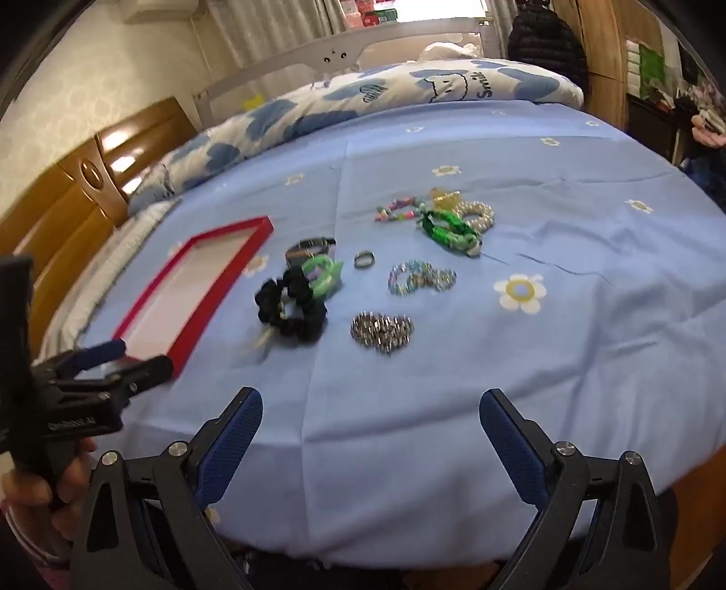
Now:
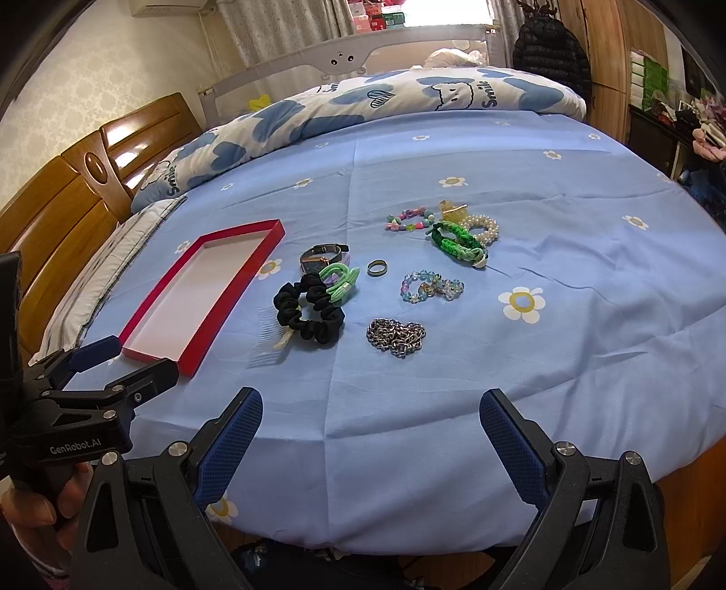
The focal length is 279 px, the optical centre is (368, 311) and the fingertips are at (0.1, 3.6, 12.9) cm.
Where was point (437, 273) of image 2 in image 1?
[427, 263]
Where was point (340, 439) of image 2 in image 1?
[319, 443]
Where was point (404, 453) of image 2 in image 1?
[390, 459]
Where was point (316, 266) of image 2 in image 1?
[301, 261]
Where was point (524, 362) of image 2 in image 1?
[523, 357]
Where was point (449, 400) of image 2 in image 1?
[440, 400]
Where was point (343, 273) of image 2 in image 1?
[326, 266]
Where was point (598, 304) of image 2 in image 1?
[604, 291]
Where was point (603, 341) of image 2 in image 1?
[611, 331]
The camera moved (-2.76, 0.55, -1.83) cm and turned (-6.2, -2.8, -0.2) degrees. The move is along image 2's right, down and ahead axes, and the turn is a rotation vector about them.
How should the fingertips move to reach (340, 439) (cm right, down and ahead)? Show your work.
Match in image 1: (319, 443)
Lens distortion: too large to triangulate
Estimated depth ≈ 19.2 cm
Right of the camera ≈ -2.2 cm
Down from the camera ≈ 9.5 cm
From the fingertips = (right, down, depth) − fingertips = (-2.2, 9.5, 19.2) − (0.1, 3.6, 12.9) = (-2.3, 5.9, 6.3) cm
Between the fingers? no
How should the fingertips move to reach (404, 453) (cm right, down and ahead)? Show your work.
Match in image 1: (390, 459)
Lens distortion: too large to triangulate
Estimated depth ≈ 17.7 cm
Right of the camera ≈ 2.5 cm
Down from the camera ≈ 10.0 cm
From the fingertips = (right, down, depth) − fingertips = (2.5, 10.0, 17.7) − (0.1, 3.6, 12.9) = (2.4, 6.4, 4.8) cm
Between the fingers? no
